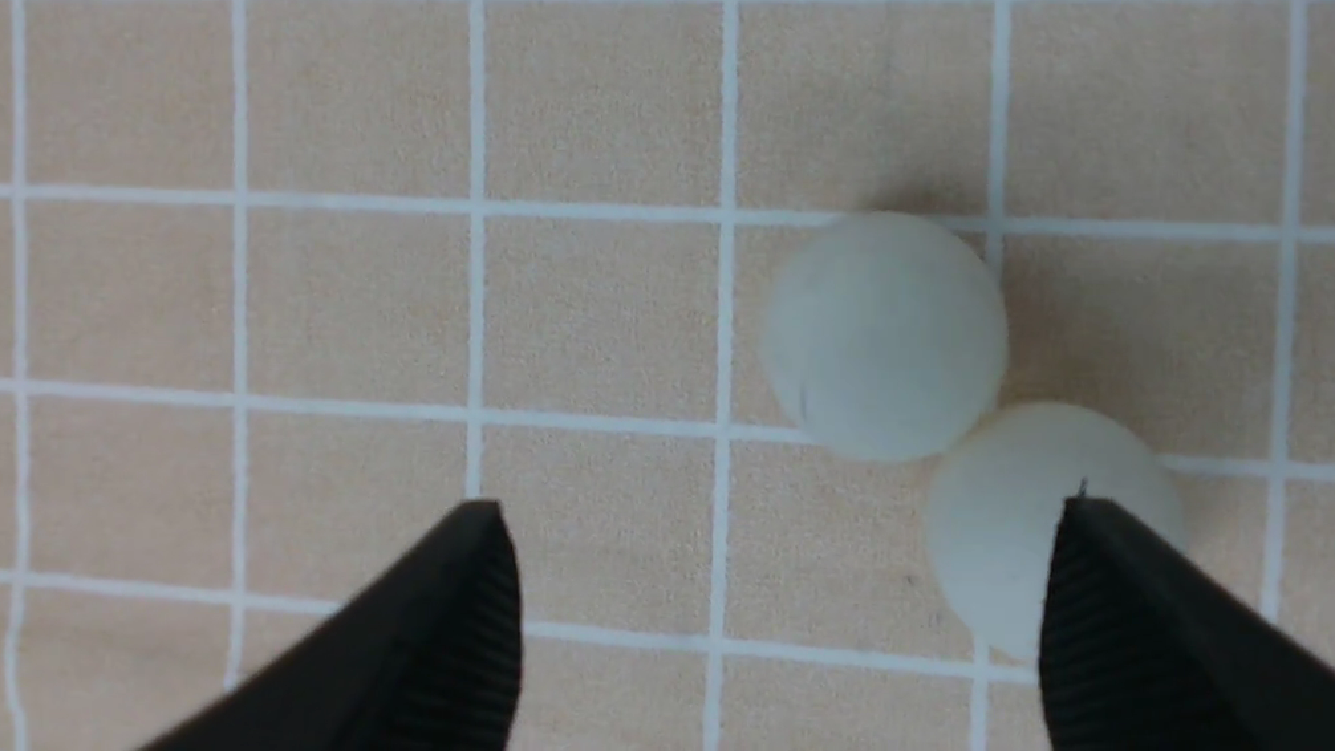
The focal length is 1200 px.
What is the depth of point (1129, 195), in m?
0.20
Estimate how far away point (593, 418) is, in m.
0.22
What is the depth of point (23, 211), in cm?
23.7
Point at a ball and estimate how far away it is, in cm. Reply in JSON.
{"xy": [888, 324], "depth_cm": 17.5}
